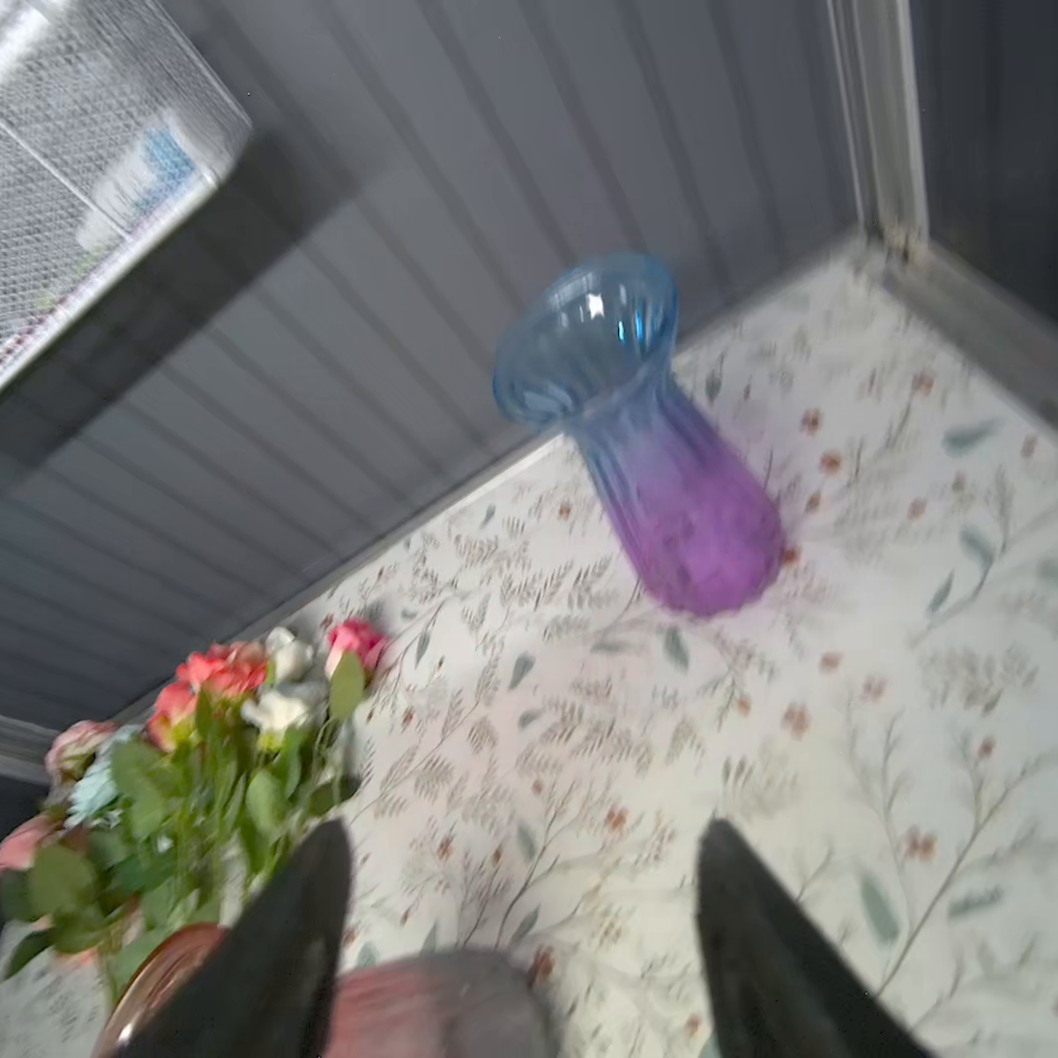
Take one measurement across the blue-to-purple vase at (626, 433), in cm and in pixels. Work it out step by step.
True size ≈ 22.6 cm
Opposite edges: (558, 281), (708, 614)
Size in pixels = √((708 − 558)² + (614 − 281)²) = 365 px
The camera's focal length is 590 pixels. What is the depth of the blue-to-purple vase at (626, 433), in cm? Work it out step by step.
Distance from the camera = focal length × true size ÷ size in pixels = 590 × 22.6 ÷ 365 = 36.5 cm
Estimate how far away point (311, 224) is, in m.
0.47
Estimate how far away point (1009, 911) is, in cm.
27.0
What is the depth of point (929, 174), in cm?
47.8
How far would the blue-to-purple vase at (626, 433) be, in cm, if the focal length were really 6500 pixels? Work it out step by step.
Distance from the camera = focal length × true size ÷ size in pixels = 6500 × 22.6 ÷ 365 = 402.5 cm
